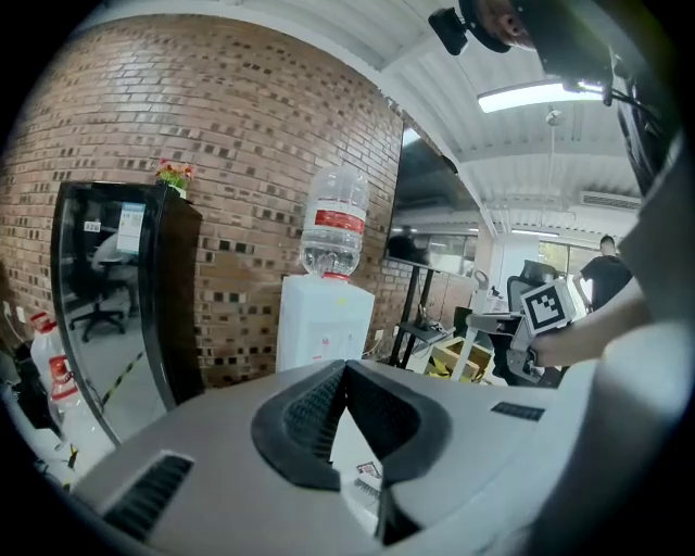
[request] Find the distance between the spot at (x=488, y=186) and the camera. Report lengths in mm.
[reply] 2710 mm
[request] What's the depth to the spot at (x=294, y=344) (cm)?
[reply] 53.6 cm
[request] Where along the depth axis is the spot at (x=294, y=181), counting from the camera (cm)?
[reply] 80.0 cm
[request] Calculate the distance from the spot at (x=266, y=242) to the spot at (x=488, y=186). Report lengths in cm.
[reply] 437.2 cm
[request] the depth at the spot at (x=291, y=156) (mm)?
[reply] 756 mm
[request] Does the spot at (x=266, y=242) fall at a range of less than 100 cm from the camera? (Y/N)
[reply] Y
